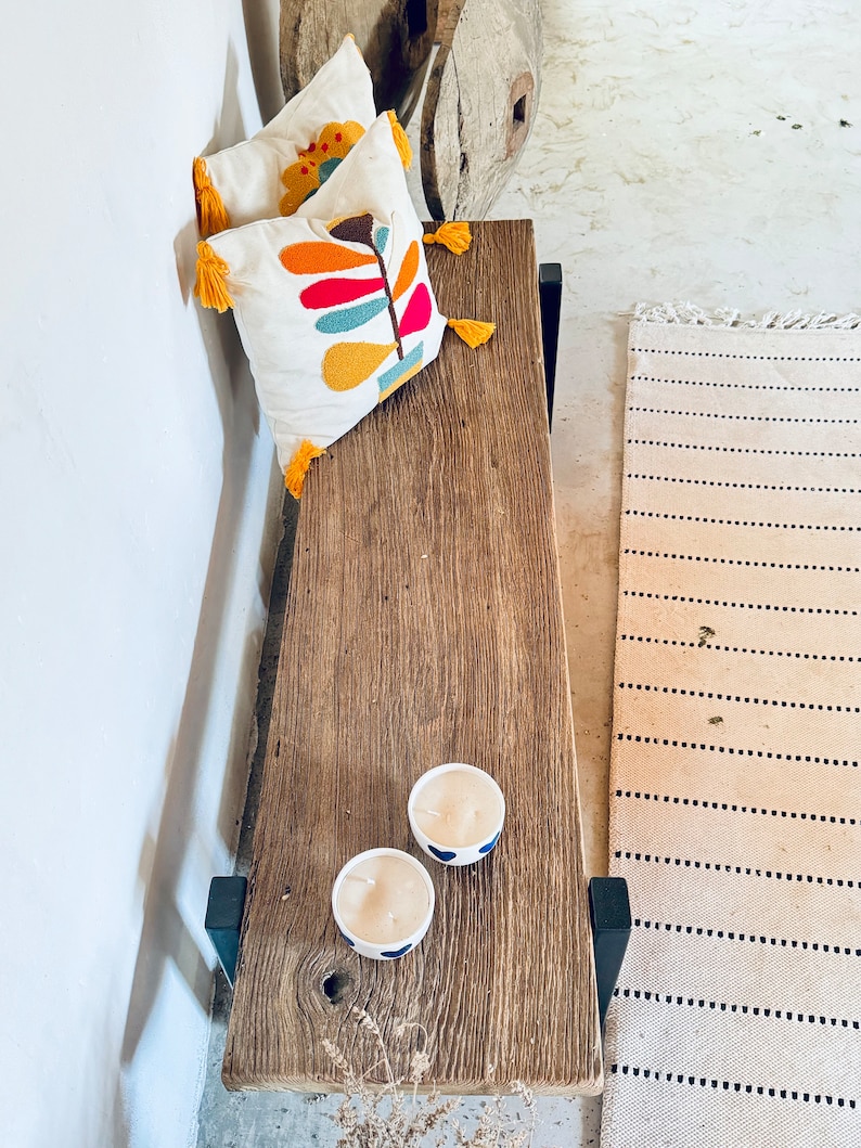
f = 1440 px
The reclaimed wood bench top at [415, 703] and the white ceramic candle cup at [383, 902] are 25 cm apart.
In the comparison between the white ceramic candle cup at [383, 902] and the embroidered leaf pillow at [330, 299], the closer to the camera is the white ceramic candle cup.
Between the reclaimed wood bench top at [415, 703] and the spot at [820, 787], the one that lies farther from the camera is the spot at [820, 787].
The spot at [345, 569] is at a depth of 169 cm.
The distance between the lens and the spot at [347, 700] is 158 cm.
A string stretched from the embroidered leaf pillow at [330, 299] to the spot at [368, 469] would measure 22 cm.
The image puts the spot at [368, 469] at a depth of 179 cm.
